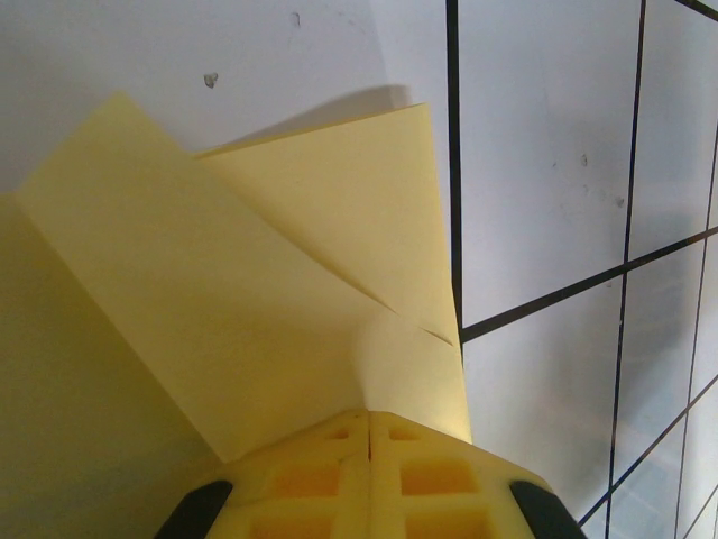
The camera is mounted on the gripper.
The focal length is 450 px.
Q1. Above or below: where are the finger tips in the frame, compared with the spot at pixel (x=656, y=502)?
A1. above

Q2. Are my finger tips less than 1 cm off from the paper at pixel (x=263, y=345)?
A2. no

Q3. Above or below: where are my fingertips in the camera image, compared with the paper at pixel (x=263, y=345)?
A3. below

